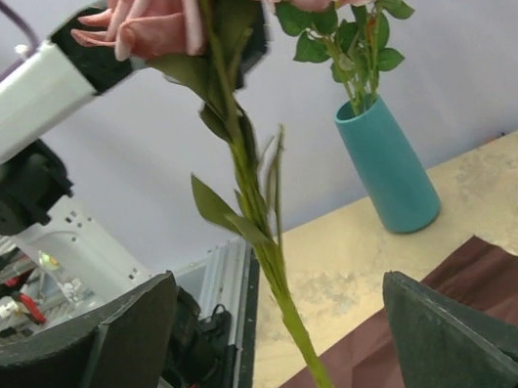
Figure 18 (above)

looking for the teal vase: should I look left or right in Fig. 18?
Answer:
right
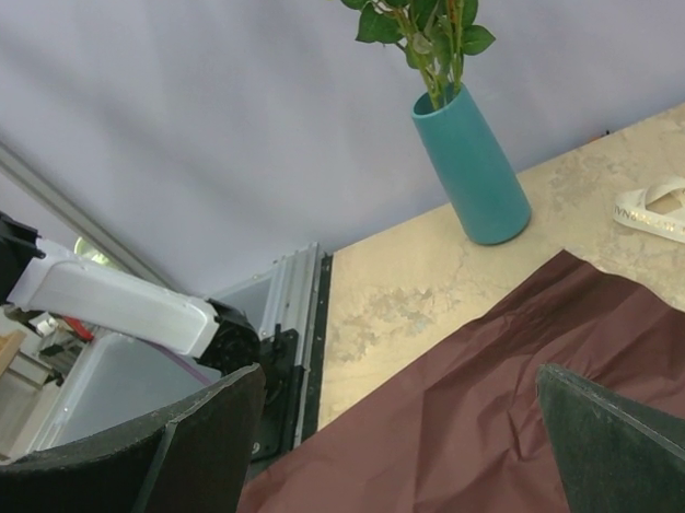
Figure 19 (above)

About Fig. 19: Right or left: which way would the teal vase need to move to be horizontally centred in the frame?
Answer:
left
